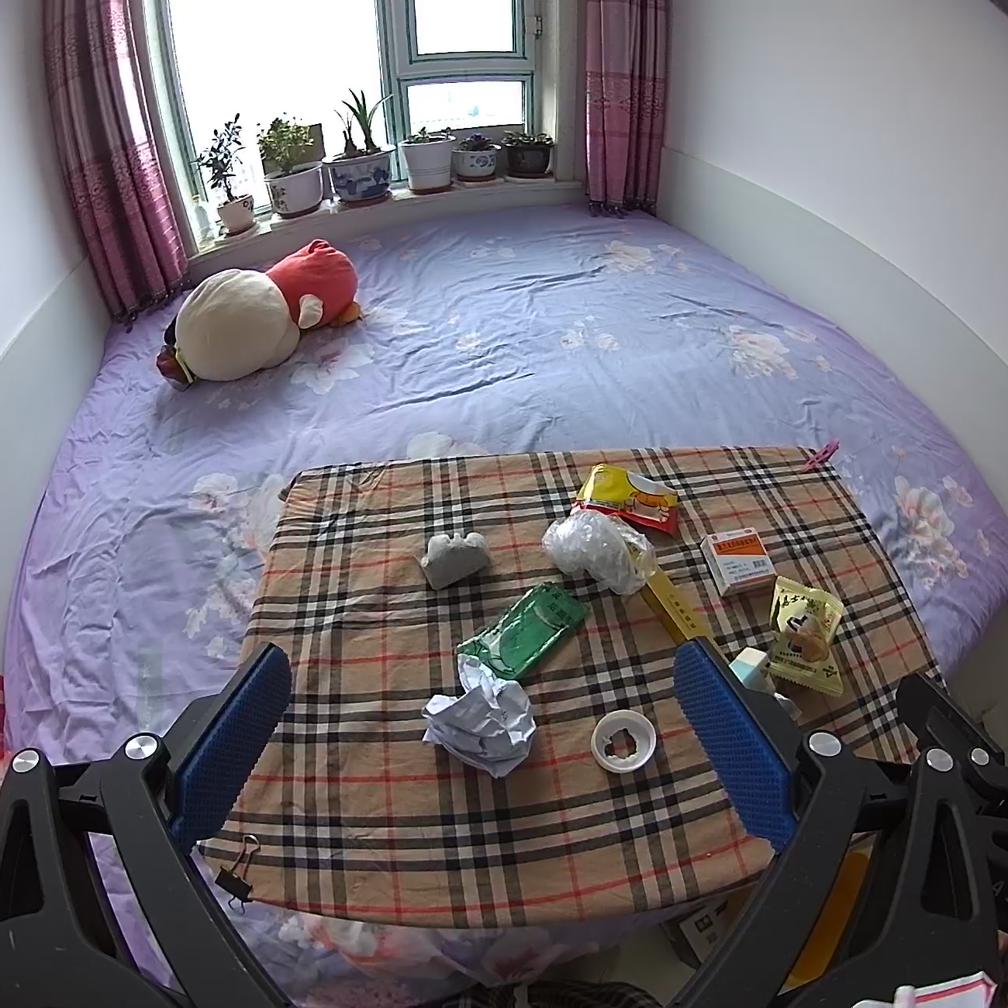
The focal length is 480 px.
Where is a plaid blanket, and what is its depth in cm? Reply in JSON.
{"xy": [371, 824], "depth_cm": 23.3}
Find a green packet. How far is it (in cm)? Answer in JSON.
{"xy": [509, 649], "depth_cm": 30.5}
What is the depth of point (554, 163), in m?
1.485
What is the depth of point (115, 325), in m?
1.153
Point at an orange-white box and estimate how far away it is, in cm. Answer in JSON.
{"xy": [737, 557], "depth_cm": 33.0}
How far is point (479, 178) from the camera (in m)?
1.470
